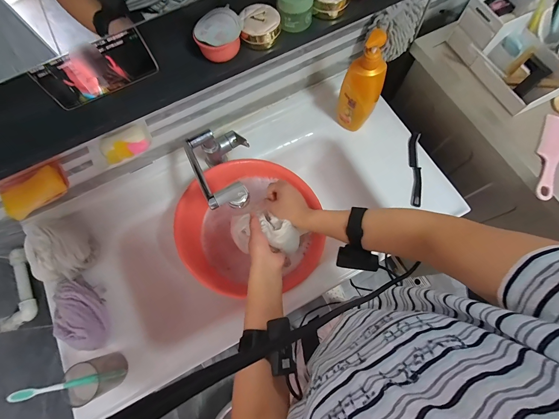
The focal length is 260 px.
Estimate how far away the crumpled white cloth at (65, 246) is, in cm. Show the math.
Edge pixels: (24, 248), (98, 248)
Actual size parallel to the image plane ≈ 17.7 cm
Size in pixels = 98 − 24 = 74 px
Distance from the camera = focal length × actual size / size in pixels = 260 × 17.7 / 74 = 62.2 cm
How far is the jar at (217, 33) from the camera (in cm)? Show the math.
Edge pixels: (218, 7), (218, 63)
Actual size parallel to the image plane ≈ 9.4 cm
Size in pixels = 63 − 7 = 56 px
Distance from the camera = focal length × actual size / size in pixels = 260 × 9.4 / 56 = 43.6 cm
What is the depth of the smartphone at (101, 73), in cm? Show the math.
Edge pixels: (46, 92), (147, 46)
Actual size parallel to the image plane ≈ 17.6 cm
Size in pixels = √((147 − 46)² + (92 − 46)²) = 111 px
Distance from the camera = focal length × actual size / size in pixels = 260 × 17.6 / 111 = 41.2 cm
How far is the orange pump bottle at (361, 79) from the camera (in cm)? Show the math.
Edge pixels: (383, 30), (344, 128)
Actual size parallel to the image plane ≈ 25.1 cm
Size in pixels = √((383 − 344)² + (128 − 30)²) = 105 px
Distance from the camera = focal length × actual size / size in pixels = 260 × 25.1 / 105 = 62.2 cm
